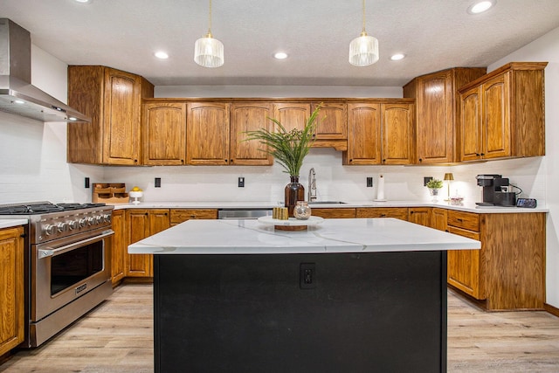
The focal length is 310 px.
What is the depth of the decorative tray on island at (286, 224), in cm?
161.2
